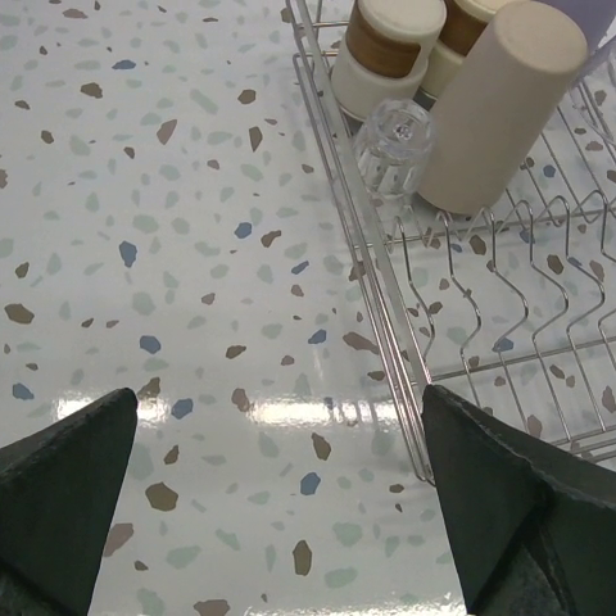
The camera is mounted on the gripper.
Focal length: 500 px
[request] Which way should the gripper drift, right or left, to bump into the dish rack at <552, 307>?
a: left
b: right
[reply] b
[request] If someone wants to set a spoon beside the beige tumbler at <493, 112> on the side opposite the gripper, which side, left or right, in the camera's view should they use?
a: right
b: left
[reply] a
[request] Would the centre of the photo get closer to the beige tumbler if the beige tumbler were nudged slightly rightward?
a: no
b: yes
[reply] a
